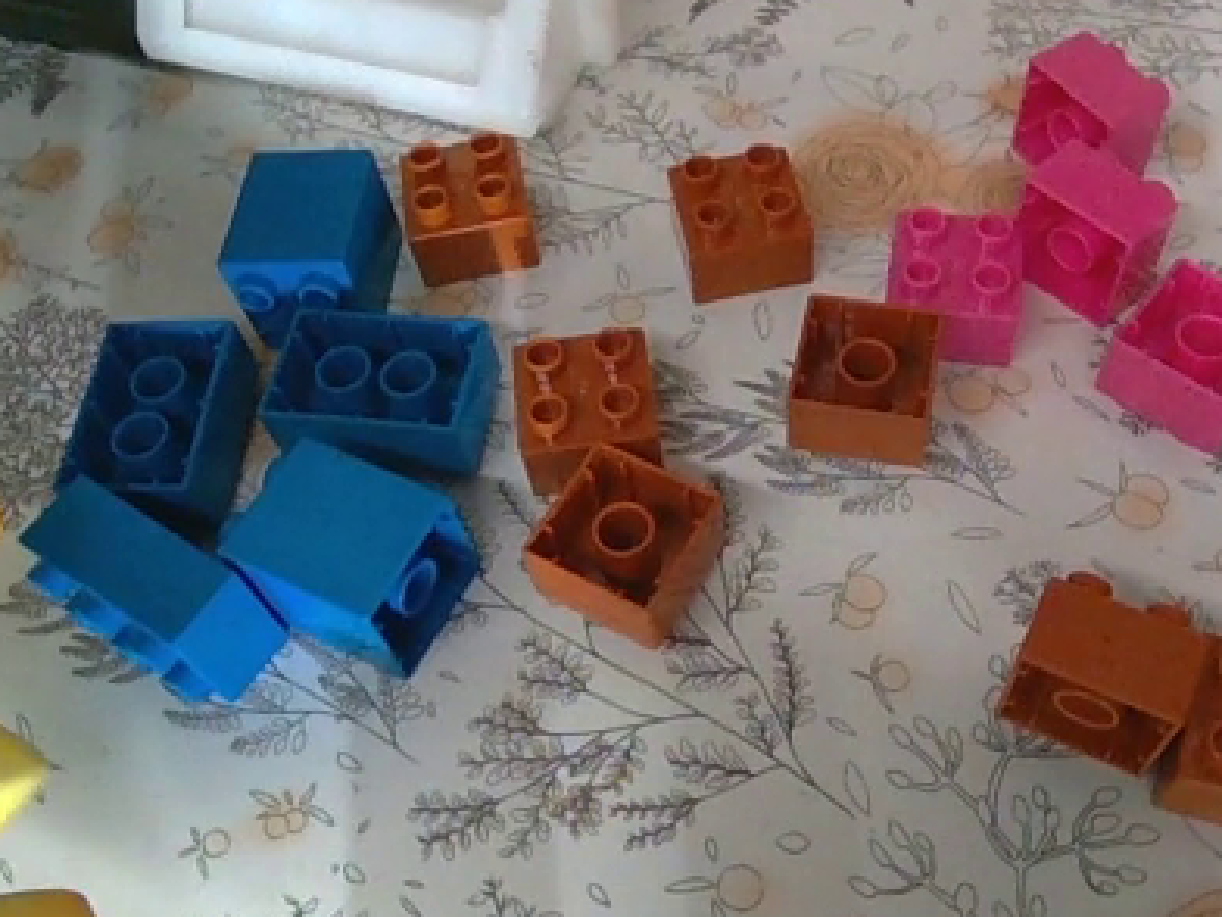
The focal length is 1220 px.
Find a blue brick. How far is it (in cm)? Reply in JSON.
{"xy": [132, 578], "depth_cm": 24.7}
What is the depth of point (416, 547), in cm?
24.8
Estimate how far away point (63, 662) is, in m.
0.274
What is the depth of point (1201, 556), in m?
0.270
